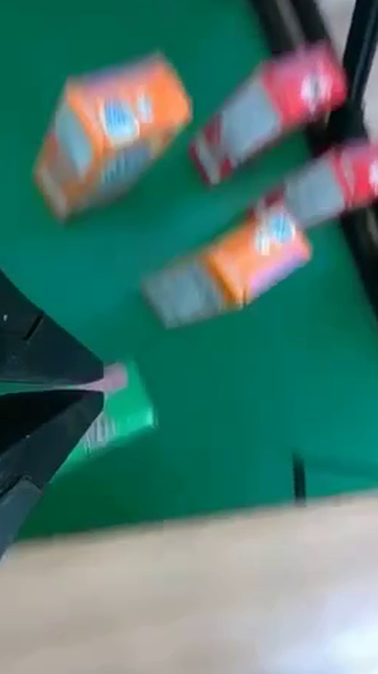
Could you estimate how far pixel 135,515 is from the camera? 0.385m
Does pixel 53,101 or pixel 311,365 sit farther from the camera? pixel 311,365
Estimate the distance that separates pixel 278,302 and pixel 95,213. 0.192m
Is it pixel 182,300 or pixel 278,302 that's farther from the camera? pixel 278,302
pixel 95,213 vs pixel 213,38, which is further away pixel 213,38
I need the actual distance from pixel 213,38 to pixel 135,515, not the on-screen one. 0.459m
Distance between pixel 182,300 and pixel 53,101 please 0.204m
